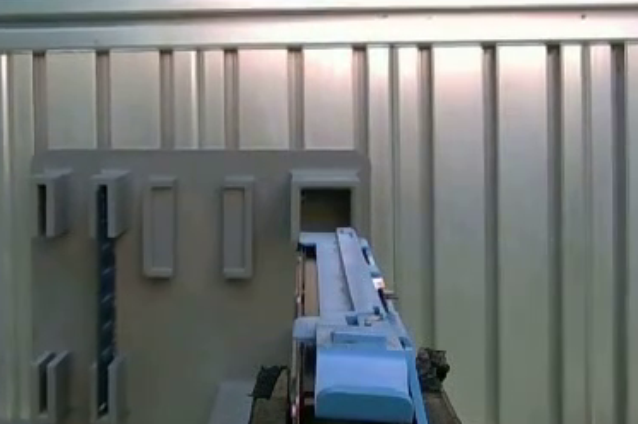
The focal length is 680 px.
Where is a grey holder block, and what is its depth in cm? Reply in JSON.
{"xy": [159, 197], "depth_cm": 40.3}
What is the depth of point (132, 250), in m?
0.408
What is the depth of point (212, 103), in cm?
41.6
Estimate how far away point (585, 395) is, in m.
0.417
